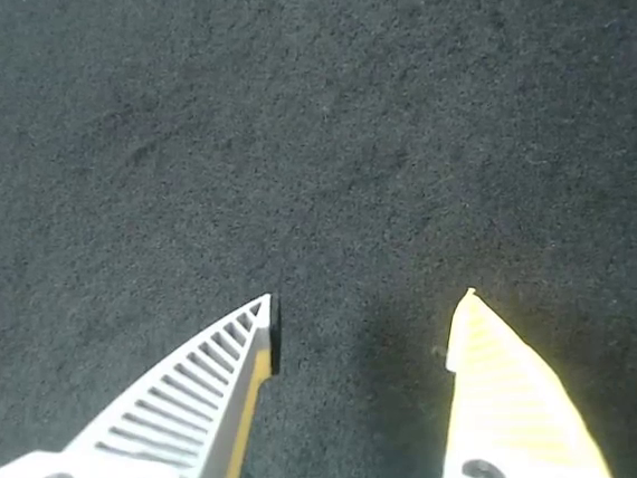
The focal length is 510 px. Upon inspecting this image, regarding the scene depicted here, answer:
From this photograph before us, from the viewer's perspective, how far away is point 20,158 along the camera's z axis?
190 mm

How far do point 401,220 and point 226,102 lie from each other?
0.075 m

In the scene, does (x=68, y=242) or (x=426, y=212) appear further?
(x=68, y=242)

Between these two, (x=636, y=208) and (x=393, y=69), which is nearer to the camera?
(x=636, y=208)

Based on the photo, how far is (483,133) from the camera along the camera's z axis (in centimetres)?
15.7

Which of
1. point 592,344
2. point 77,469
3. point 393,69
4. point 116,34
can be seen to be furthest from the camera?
point 116,34

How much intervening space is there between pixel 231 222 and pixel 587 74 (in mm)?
119

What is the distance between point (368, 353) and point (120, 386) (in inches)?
3.20

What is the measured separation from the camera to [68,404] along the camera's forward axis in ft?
0.545

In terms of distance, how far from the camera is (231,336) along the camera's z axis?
0.382 ft

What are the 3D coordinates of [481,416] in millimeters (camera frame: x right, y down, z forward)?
(28, 31, 90)

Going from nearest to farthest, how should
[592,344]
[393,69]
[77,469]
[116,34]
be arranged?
[77,469] < [592,344] < [393,69] < [116,34]

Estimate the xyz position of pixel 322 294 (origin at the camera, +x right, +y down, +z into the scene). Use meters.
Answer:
(0.001, 0.017, 0.157)

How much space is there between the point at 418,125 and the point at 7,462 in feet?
0.571

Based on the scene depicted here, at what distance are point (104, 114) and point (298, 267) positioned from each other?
9.6 cm

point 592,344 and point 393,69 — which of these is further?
point 393,69

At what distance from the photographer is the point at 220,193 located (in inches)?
6.72

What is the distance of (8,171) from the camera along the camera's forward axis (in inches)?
7.48

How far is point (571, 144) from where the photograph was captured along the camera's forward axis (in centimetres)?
15.2

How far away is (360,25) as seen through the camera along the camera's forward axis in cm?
17.3

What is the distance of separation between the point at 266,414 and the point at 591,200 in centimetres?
11.3

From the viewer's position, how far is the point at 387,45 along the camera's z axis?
0.170 meters

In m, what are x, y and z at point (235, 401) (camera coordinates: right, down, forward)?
(-0.016, 0.031, 0.099)
